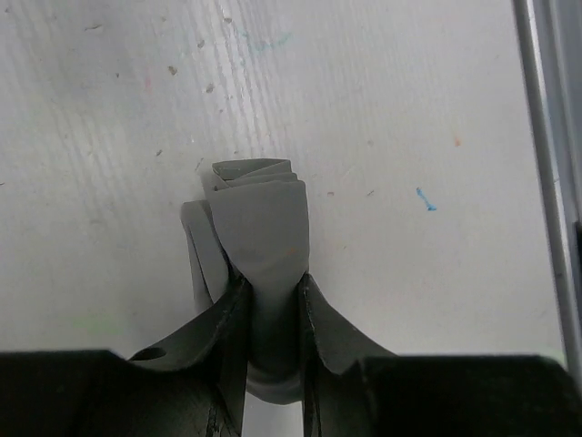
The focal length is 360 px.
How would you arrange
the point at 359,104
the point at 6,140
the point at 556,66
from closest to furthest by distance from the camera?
1. the point at 6,140
2. the point at 359,104
3. the point at 556,66

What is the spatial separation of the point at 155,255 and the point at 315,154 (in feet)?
0.26

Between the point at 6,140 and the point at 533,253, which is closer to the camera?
the point at 6,140

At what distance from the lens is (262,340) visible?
0.13 meters

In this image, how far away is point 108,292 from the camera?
0.14 meters

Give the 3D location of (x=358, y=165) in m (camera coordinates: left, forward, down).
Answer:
(-0.029, 0.166, -0.026)

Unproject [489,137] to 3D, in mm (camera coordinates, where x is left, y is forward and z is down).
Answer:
(-105, 191, -45)

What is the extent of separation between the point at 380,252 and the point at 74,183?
133 mm

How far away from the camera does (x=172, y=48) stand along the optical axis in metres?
0.14

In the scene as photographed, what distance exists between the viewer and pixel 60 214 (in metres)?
0.13

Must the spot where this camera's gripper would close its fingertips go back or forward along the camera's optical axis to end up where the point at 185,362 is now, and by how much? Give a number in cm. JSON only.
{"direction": "back", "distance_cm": 8.5}

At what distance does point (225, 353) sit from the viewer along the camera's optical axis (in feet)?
0.28

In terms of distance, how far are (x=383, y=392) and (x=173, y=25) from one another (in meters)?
0.15

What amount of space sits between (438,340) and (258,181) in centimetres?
13.0

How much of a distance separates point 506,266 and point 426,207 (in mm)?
66

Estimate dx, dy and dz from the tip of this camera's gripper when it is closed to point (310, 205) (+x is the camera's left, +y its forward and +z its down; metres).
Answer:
(-0.014, 0.011, -0.032)

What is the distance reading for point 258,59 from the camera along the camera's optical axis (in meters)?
0.15

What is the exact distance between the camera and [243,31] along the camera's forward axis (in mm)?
145

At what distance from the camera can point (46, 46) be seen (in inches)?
4.84

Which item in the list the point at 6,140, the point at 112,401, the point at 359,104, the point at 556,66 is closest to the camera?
the point at 112,401

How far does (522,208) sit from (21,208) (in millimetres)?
240

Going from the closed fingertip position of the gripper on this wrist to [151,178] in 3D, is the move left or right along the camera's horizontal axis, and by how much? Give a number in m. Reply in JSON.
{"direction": "left", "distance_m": 0.048}

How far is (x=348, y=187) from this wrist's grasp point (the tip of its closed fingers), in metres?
0.05

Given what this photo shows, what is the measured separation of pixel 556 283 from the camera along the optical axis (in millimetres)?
215

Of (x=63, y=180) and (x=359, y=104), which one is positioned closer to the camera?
(x=63, y=180)

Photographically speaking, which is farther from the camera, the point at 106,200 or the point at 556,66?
the point at 556,66

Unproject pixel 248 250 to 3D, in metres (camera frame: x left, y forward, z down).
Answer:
(0.018, 0.132, 0.011)
